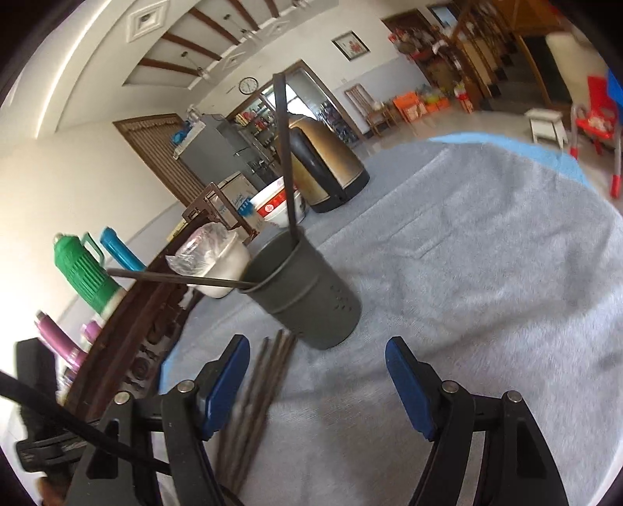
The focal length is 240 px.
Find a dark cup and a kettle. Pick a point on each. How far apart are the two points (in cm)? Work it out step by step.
Dark cup: at (299, 289), depth ≈ 19.0 cm
Kettle: at (327, 173), depth ≈ 39.9 cm
Offset across the image ≈ 19.6 cm
Depth offset = 39.9 - 19.0 = 20.9 cm
Total distance = √(offset across the image² + depth offset²) = √(19.6² + 20.9²) = 28.7 cm
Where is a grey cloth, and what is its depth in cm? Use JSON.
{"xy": [470, 252], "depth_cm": 19.2}
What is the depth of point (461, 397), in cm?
6.4
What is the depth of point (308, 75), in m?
3.303
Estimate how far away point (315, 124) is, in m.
0.420
